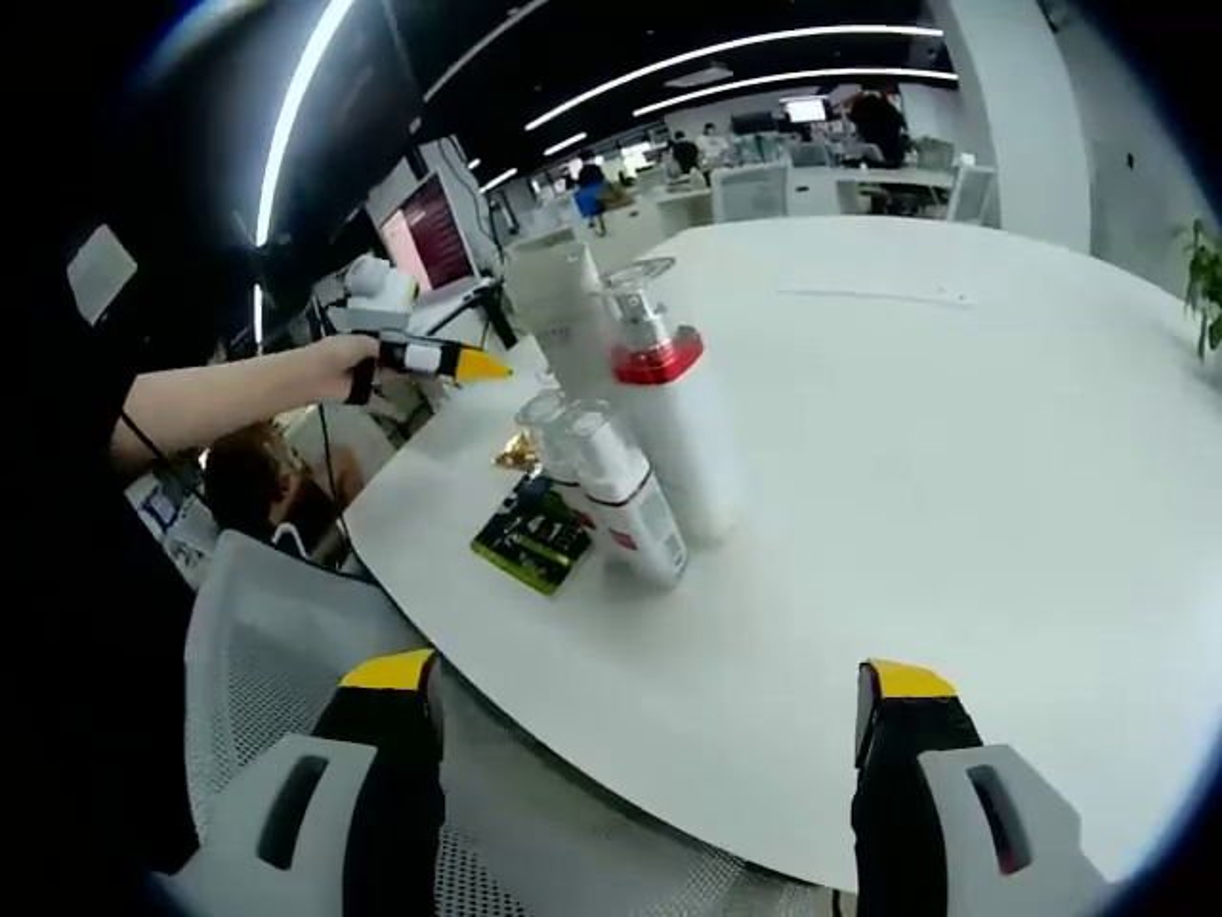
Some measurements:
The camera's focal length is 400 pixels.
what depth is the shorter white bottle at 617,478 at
Approx. 17.7 cm
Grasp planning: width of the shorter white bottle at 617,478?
Approx. 3.4 cm
